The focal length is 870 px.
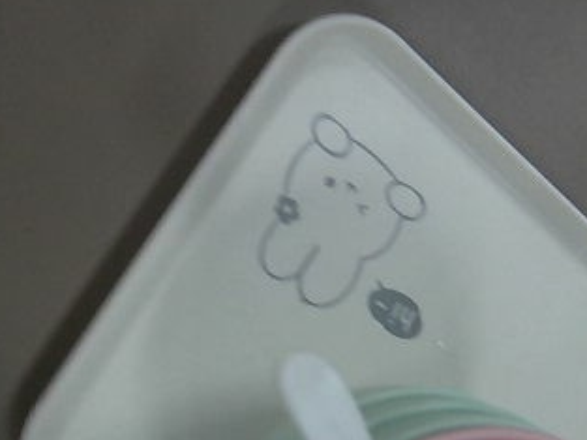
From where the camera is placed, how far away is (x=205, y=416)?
32.4 cm

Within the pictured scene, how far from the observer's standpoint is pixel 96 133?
30.2 centimetres

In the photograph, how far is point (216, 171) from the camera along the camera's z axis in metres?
0.319

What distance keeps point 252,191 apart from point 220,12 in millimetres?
66

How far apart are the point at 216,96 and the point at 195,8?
0.104ft

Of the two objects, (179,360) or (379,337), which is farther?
(379,337)

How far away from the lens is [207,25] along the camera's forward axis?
0.317 metres

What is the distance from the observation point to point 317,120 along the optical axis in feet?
1.103

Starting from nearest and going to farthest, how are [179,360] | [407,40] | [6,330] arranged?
[6,330] → [179,360] → [407,40]

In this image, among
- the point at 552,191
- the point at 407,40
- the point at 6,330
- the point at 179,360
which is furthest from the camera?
the point at 552,191

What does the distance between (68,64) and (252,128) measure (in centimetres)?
7.0

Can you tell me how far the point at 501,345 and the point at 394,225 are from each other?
0.075 metres

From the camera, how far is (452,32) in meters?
0.361

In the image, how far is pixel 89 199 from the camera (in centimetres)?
30.2

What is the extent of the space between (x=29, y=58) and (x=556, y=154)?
22.4 cm

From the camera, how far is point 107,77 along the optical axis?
30.3cm

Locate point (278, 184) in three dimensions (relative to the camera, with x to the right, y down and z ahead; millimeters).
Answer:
(-6, -13, 331)

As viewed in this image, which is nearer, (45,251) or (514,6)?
(45,251)

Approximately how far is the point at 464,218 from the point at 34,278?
6.91 inches

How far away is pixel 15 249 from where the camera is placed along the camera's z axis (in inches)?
11.53

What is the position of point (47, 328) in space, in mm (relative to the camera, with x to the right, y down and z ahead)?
(-86, 38, 299)

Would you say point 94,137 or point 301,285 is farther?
point 301,285

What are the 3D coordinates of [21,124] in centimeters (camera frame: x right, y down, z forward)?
(-9.2, -3.3, 29.1)
